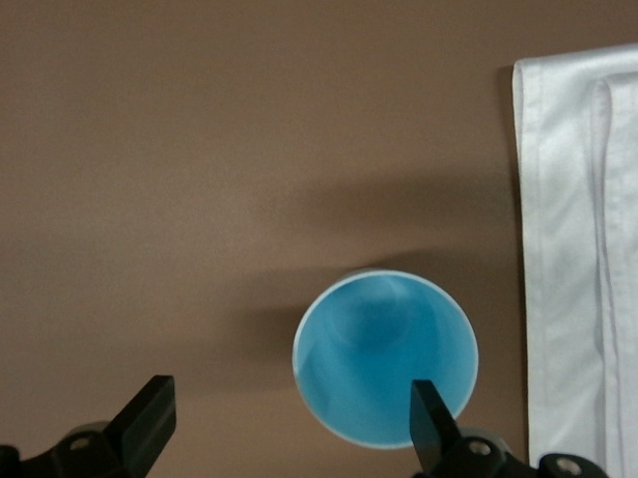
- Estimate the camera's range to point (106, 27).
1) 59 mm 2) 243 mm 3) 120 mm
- 2)
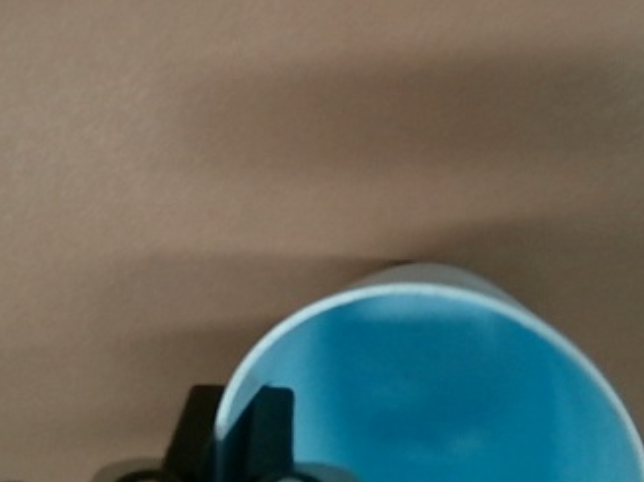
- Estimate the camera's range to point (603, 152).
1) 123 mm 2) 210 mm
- 2)
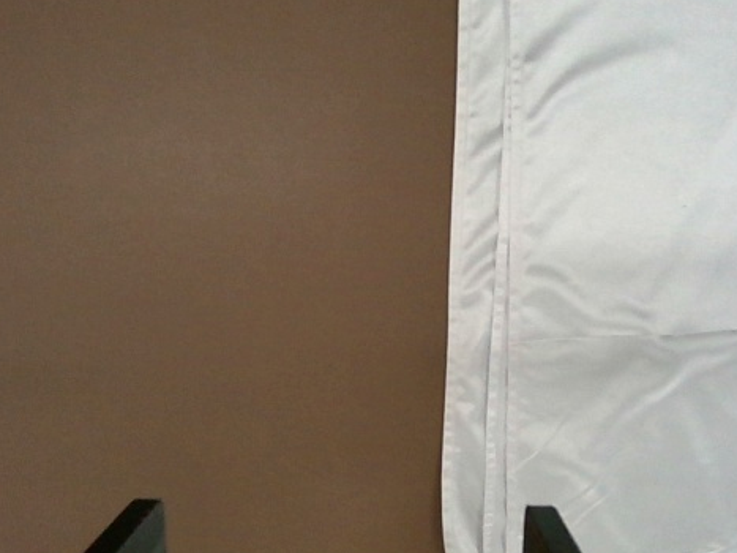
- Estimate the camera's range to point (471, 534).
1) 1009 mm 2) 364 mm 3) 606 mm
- 3)
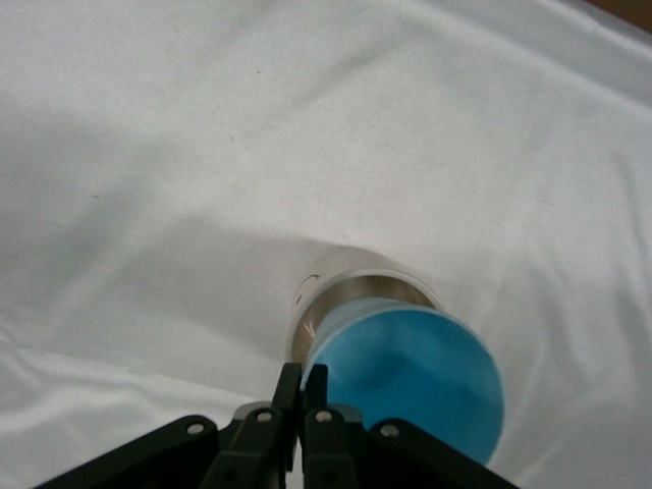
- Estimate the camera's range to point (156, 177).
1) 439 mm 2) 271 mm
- 2)
